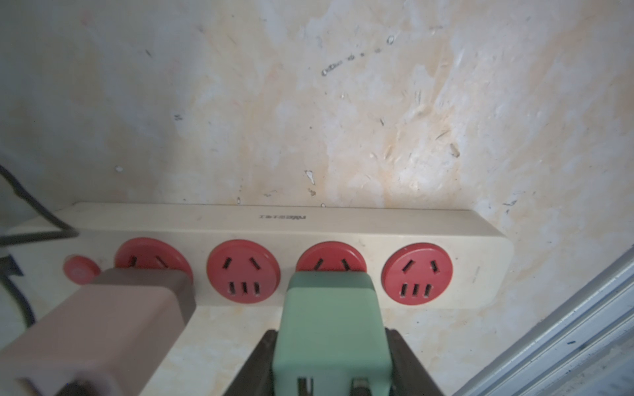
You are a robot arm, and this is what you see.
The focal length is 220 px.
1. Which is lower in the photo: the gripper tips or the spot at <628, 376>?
The spot at <628, 376>
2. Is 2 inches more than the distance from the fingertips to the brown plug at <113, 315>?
No
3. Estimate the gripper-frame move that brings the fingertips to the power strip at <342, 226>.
0.4 inches to the right, 1.2 inches up, 1.3 inches forward
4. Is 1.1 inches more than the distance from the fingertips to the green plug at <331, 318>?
Yes
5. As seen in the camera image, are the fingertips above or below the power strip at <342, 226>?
Below
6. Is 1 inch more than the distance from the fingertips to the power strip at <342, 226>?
No
